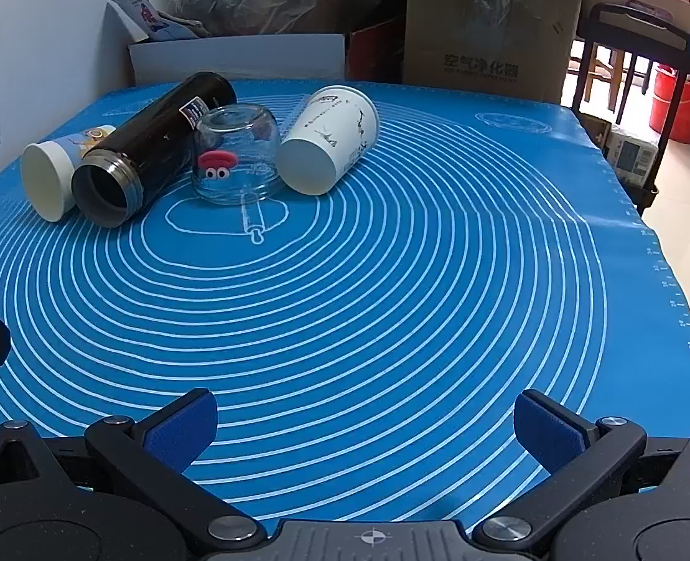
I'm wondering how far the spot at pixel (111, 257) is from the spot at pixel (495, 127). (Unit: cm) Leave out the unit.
39.8
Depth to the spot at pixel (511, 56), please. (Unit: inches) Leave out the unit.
22.1
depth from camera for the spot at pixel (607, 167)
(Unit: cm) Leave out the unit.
40.9
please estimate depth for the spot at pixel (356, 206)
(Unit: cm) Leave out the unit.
34.3
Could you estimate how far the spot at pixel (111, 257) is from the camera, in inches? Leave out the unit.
11.8
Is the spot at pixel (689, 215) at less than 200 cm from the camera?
Yes
